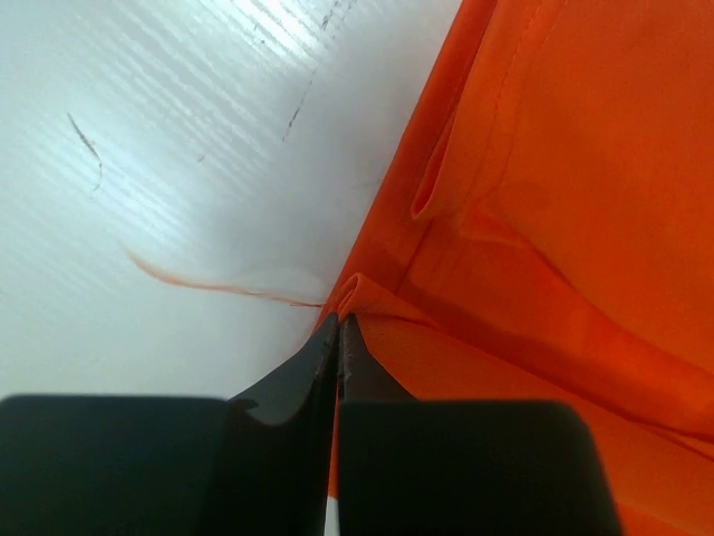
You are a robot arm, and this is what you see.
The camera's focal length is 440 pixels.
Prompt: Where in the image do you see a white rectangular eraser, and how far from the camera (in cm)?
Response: I can't find the white rectangular eraser in this picture.

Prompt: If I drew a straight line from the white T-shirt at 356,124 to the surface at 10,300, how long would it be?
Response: The camera can't see the white T-shirt from here.

Prompt: Estimate the camera's range to the surface at 697,209.
Response: 15.1 cm

Prompt: Locate an orange t-shirt and estimate the distance from the camera (cm).
Response: 559,223, 15.1 cm

